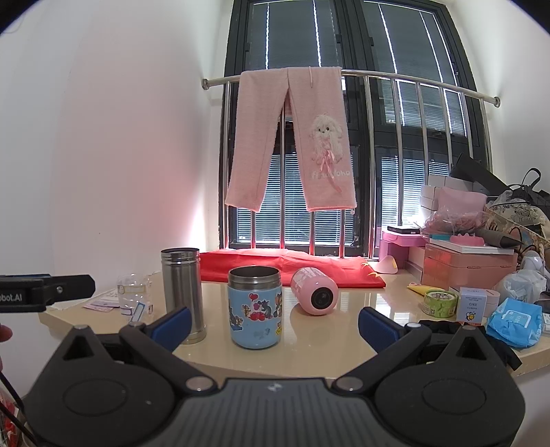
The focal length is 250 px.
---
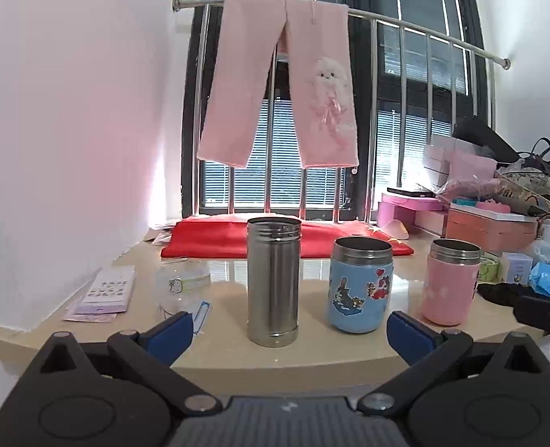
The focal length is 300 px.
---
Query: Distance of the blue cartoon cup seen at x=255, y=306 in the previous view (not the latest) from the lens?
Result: Along the camera's viewing axis, the blue cartoon cup seen at x=255, y=306 in the previous view (not the latest) is 343 millimeters out.
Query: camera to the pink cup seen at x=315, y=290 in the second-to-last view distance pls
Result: The distance between the lens and the pink cup seen at x=315, y=290 in the second-to-last view is 476 millimeters.
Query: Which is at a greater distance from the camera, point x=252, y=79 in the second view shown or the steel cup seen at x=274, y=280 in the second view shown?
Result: For point x=252, y=79 in the second view shown versus the steel cup seen at x=274, y=280 in the second view shown, the deeper object is point x=252, y=79 in the second view shown.
